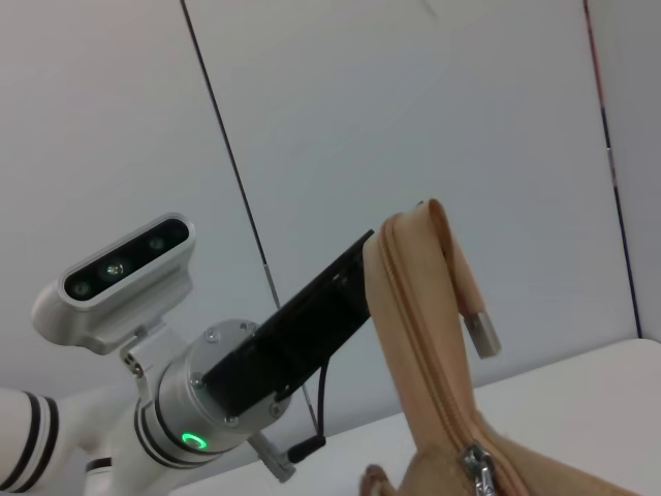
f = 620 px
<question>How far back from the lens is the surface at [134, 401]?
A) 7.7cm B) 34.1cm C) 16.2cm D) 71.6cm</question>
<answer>B)</answer>
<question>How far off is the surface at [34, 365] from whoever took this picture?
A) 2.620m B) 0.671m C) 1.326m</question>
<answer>B)</answer>
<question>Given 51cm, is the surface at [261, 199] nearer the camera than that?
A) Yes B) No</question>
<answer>B)</answer>
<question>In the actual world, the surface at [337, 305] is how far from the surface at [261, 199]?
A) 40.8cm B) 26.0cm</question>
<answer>A)</answer>
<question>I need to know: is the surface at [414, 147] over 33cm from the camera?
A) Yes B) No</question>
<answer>A)</answer>
